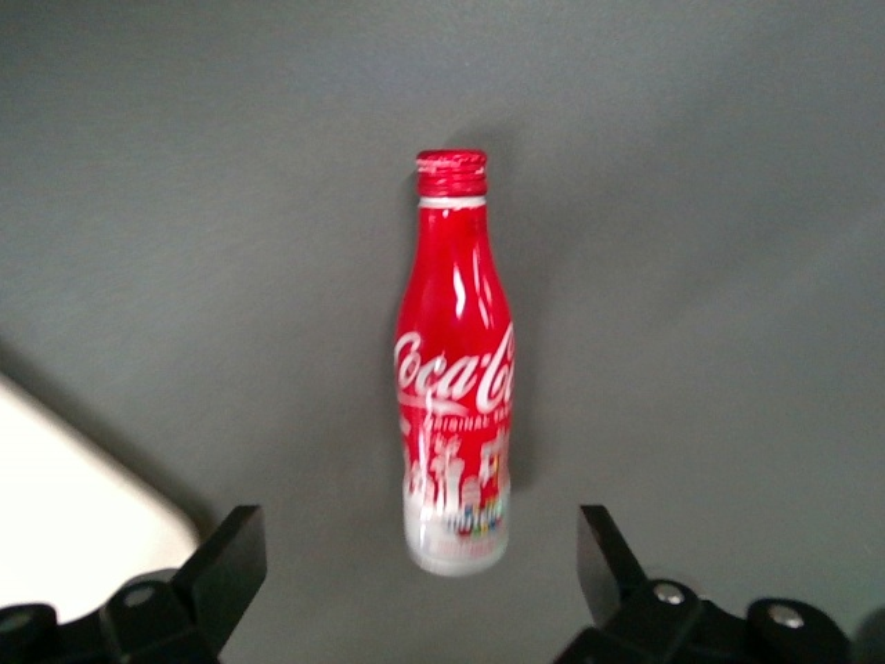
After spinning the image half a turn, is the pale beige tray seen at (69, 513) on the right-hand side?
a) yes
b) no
a
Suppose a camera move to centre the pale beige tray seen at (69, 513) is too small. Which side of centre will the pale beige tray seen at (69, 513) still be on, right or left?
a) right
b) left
b
